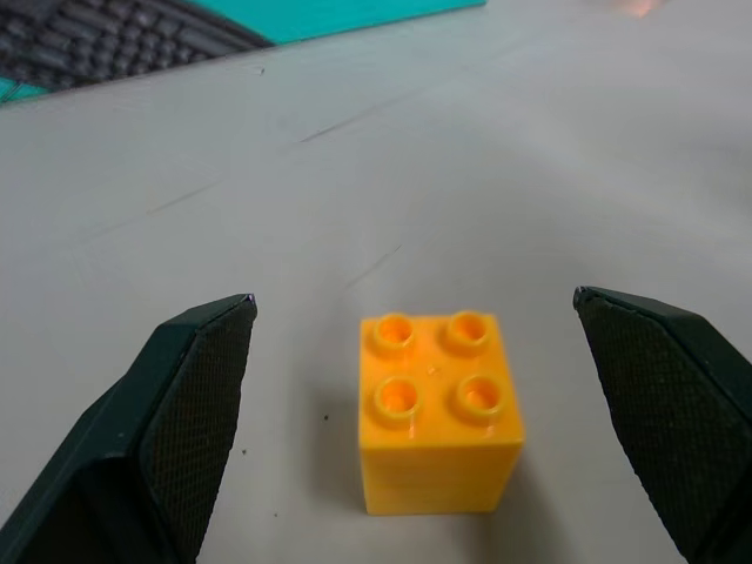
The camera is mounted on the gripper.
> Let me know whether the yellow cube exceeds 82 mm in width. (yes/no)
no
